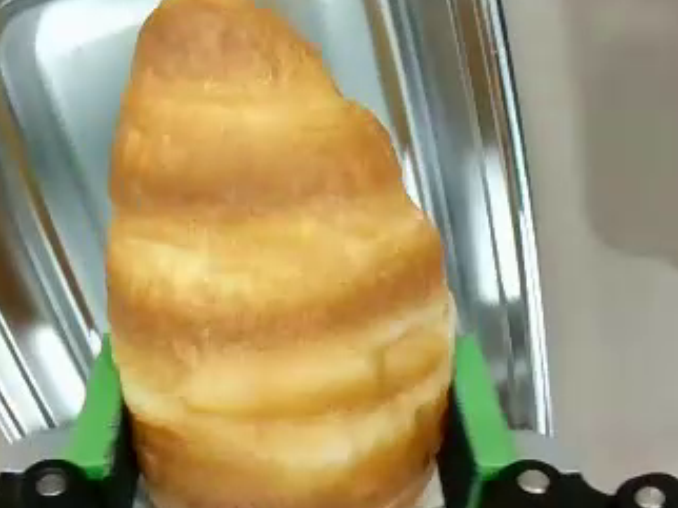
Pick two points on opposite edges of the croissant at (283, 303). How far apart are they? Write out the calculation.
Real span ≈ 5.5 cm
Edges: (112, 335), (446, 274)
Span in the image = √((446 - 112)² + (335 - 274)²) = 340 px
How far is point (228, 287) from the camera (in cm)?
11.1
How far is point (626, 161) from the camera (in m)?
0.22
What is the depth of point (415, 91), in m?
0.20
